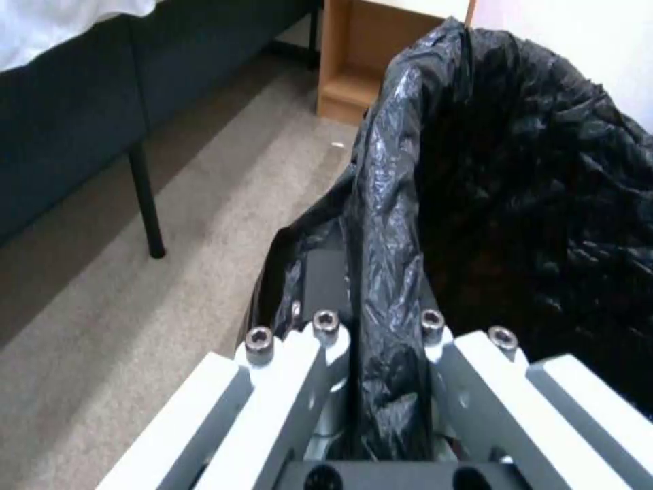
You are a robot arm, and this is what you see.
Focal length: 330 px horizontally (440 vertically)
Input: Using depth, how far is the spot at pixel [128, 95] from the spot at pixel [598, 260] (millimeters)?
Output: Approx. 532 mm.
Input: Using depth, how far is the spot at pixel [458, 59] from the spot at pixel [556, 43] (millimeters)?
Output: Approx. 1304 mm.
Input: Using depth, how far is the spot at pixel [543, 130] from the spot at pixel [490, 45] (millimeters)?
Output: Approx. 55 mm.
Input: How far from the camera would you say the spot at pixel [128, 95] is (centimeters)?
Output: Approx. 45.8 cm.
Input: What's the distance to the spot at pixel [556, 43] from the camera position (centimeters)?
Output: Approx. 112.0 cm.
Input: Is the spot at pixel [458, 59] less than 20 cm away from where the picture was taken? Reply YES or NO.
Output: YES.
